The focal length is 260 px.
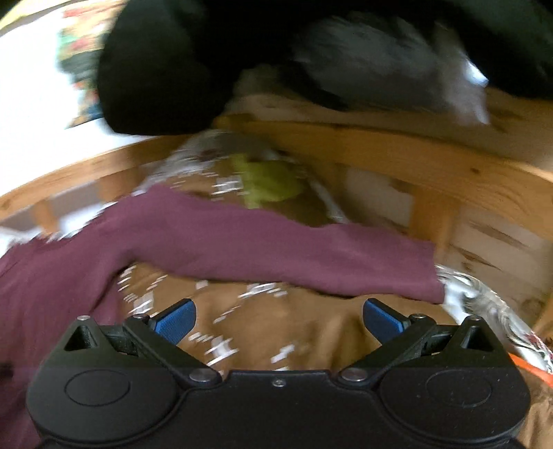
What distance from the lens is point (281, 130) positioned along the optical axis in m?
0.444

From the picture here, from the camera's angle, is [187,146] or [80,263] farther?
[187,146]

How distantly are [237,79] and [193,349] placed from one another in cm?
33.9

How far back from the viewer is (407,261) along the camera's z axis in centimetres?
23.9

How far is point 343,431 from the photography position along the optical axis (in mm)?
38

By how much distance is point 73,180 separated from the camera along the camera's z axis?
0.432 m

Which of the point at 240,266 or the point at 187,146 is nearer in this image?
the point at 240,266

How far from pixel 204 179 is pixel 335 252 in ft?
0.689

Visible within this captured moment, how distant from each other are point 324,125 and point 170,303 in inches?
12.43

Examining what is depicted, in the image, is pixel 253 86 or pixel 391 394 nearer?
pixel 391 394

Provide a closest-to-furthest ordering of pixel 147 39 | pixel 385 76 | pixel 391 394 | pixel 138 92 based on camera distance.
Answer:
pixel 391 394, pixel 385 76, pixel 147 39, pixel 138 92

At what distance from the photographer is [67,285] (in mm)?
277

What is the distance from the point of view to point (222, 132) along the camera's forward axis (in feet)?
1.482

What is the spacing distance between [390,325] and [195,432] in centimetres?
8.9

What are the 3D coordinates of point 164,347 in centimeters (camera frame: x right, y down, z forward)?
(-3.5, 3.3, 6.7)

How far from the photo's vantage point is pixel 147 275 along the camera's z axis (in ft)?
0.996

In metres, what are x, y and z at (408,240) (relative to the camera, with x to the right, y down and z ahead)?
(0.145, 0.002, 0.266)

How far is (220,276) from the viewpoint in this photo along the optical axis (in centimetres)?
26.2

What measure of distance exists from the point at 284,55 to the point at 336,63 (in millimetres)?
86

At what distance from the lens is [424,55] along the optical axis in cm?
12.3

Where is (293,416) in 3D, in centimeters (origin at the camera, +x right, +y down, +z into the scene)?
(0.3, 3.6, 4.3)

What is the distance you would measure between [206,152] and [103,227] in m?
0.217

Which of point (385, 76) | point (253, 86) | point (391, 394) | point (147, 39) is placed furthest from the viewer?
point (253, 86)
